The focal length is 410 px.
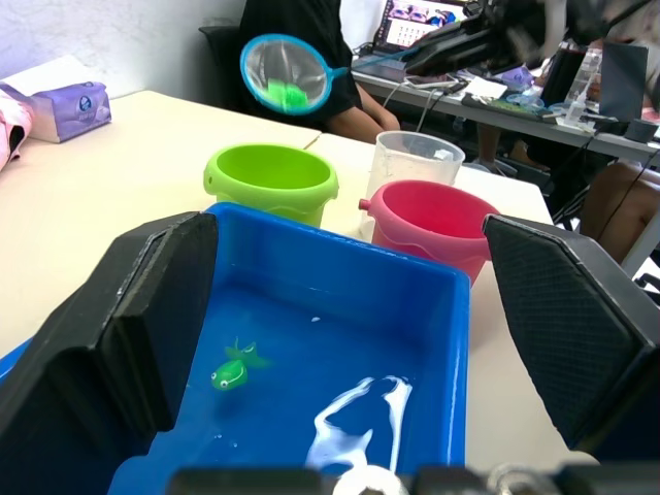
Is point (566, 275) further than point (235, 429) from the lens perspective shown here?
No

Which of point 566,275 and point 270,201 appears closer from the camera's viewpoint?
point 566,275

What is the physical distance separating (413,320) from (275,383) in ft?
0.346

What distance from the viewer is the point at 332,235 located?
0.290m

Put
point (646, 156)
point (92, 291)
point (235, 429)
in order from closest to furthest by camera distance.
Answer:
point (92, 291)
point (235, 429)
point (646, 156)

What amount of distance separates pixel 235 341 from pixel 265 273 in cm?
5.9

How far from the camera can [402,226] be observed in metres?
0.301

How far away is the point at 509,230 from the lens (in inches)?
3.42

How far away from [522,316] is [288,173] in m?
0.339

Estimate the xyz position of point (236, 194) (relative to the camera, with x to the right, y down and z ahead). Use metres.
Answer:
(-0.070, -0.041, 0.312)

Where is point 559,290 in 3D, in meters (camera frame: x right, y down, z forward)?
(0.040, 0.007, 0.069)

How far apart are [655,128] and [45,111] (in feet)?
4.297

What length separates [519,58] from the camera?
0.341 metres

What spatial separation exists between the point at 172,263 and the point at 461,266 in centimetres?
25.9

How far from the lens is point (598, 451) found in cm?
6.3

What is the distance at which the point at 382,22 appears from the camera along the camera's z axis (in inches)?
56.08

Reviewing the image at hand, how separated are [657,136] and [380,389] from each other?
120.4 centimetres

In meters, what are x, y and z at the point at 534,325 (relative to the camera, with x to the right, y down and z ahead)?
(0.040, 0.015, 0.077)

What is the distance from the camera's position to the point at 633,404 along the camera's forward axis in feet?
0.190

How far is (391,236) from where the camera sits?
30.8cm

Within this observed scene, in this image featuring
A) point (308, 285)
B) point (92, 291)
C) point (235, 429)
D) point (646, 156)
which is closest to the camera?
point (92, 291)

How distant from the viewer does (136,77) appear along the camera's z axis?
0.792 m
